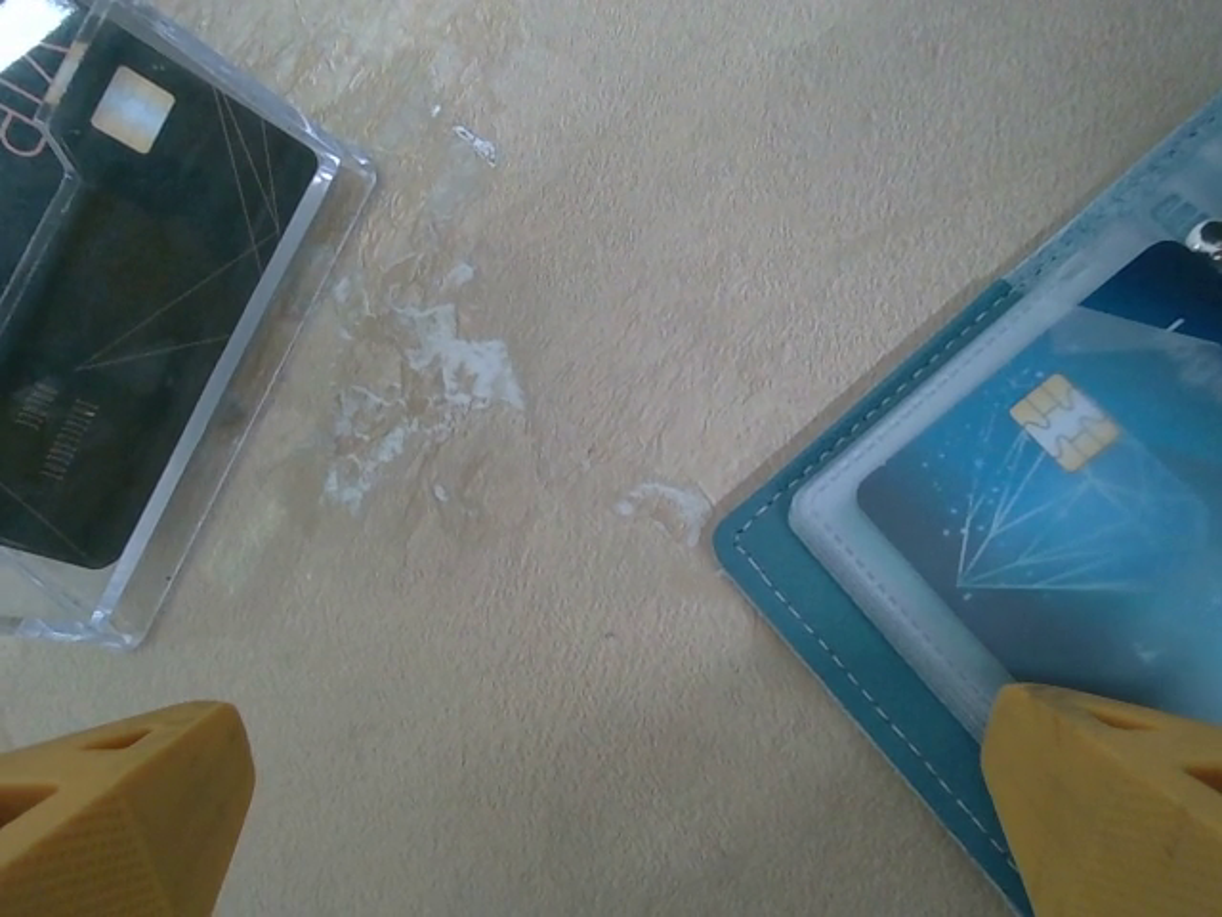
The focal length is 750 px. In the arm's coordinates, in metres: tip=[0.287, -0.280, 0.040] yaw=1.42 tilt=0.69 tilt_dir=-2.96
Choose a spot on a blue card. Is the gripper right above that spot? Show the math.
Blue card: at (1089, 535)
Going straight down, the gripper lands at: (647, 701)
Offset right in the image ~ 0.060 m
Offset up in the image ~ 0.024 m
Image right, in the arm's axes = (cos(yaw), sin(yaw)) = (cos(1.42), sin(1.42)) = (0.150, 0.989)
Image up, in the arm's axes = (-sin(yaw), cos(yaw)) = (-0.989, 0.150)
Move = offset right * image right + offset up * image up = 0.060 * (0.150, 0.989) + 0.024 * (-0.989, 0.150) = (-0.015, 0.063) m
Target = tip + move = (0.287, -0.280) + (-0.015, 0.063) = (0.272, -0.217) m
Length of the move = sqrt((-0.015)**2 + 0.063**2) = 0.065 m
Lined up (within 0.02 m)? 0.065 >= 0.02, so no
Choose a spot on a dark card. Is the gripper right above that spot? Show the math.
Dark card: at (153, 325)
Going straight down, the gripper lands at: (647, 701)
Offset right in the image ~ -0.083 m
Offset up in the image ~ 0.061 m
Image right, in the arm's axes = (cos(yaw), sin(yaw)) = (cos(1.42), sin(1.42)) = (0.150, 0.989)
Image up, in the arm's axes = (-sin(yaw), cos(yaw)) = (-0.989, 0.150)
Move = offset right * image right + offset up * image up = -0.083 * (0.150, 0.989) + 0.061 * (-0.989, 0.150) = (-0.073, -0.073) m
Target = tip + move = (0.287, -0.280) + (-0.073, -0.073) = (0.214, -0.353) m
Length of the move = sqrt((-0.073)**2 + (-0.073)**2) = 0.103 m
Lined up (within 0.02 m)? 0.103 >= 0.02, so no
